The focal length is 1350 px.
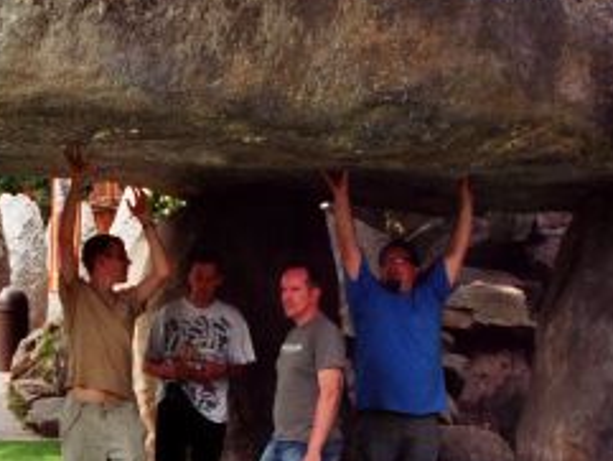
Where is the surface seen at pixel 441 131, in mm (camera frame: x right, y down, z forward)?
(519, -387, 5458)

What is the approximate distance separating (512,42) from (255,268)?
8.35 feet

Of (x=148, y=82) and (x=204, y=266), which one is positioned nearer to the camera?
(x=148, y=82)

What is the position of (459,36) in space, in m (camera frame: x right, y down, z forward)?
(0.58, -0.74, 5.38)

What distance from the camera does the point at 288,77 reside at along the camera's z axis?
5.10 metres

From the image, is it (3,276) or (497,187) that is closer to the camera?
(497,187)

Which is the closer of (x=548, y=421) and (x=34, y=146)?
(x=34, y=146)

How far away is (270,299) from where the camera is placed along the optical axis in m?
7.61

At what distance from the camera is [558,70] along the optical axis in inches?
223

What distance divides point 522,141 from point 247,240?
7.58ft

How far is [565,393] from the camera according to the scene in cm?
675

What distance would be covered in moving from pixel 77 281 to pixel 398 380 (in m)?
1.69

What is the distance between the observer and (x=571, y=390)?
672 centimetres

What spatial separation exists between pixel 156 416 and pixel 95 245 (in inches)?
50.7

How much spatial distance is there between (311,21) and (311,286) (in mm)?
1326

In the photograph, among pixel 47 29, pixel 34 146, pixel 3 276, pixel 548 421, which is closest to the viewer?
pixel 47 29

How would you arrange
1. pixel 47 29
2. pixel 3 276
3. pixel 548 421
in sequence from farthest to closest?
pixel 3 276
pixel 548 421
pixel 47 29

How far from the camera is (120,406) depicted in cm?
579

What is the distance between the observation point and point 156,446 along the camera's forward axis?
676 centimetres

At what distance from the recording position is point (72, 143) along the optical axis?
5.51 metres

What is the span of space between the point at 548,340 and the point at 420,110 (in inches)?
84.4

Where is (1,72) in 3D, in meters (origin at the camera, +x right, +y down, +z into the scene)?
(-1.09, -0.57, 4.76)

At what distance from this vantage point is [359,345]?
6.57 metres
